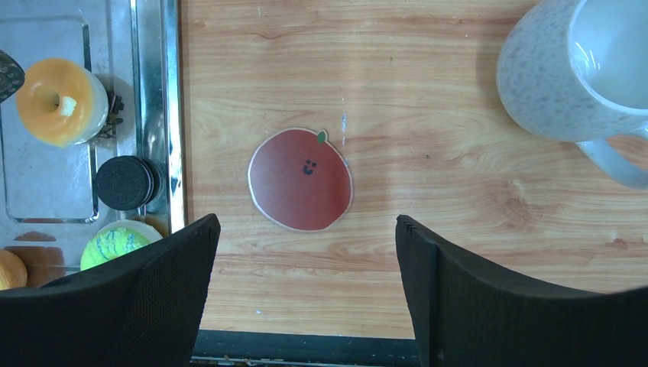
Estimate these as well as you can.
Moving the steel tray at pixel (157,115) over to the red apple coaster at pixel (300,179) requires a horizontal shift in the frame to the right.
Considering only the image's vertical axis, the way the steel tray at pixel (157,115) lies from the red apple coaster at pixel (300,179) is up.
